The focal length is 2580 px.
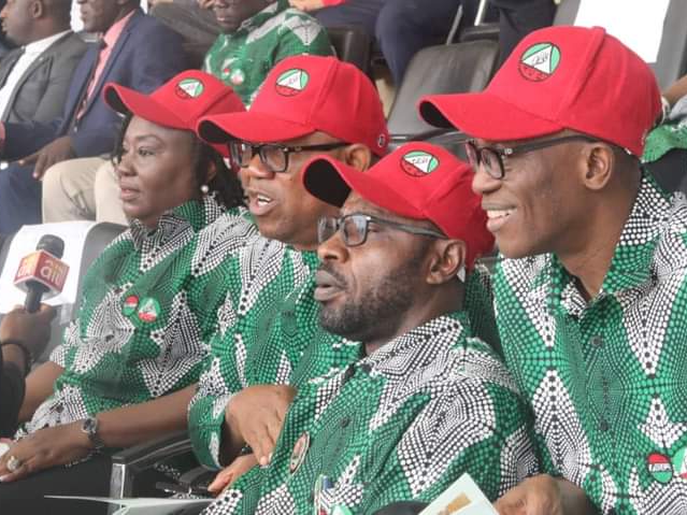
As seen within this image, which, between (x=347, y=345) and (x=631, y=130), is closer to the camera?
(x=631, y=130)

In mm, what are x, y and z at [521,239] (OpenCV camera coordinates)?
(299, -31, 4307)

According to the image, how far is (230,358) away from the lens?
599 centimetres

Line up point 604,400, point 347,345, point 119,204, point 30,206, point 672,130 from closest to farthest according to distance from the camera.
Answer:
point 604,400 < point 347,345 < point 672,130 < point 119,204 < point 30,206

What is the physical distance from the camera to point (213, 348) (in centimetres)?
618

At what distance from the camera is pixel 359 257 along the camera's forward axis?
4.96 m

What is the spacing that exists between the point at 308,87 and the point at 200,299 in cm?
87

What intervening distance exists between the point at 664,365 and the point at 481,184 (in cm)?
57

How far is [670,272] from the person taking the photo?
13.1ft

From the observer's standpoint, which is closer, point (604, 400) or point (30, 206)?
point (604, 400)

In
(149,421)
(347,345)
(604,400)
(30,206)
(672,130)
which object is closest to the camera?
(604,400)

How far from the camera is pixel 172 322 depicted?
6521 mm

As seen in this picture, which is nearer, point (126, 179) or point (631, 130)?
point (631, 130)

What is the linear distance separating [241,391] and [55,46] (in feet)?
26.0

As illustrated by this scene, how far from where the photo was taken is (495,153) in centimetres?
435

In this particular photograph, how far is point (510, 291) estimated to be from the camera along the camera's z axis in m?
4.58

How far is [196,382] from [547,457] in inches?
91.5

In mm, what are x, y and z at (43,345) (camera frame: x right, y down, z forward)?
(-954, 281, 8199)

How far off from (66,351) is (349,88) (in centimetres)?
162

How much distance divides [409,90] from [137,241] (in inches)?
148

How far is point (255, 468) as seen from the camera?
17.0ft

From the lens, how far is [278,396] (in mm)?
5297

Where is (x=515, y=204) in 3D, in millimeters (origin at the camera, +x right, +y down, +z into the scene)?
(290, -89, 4339)
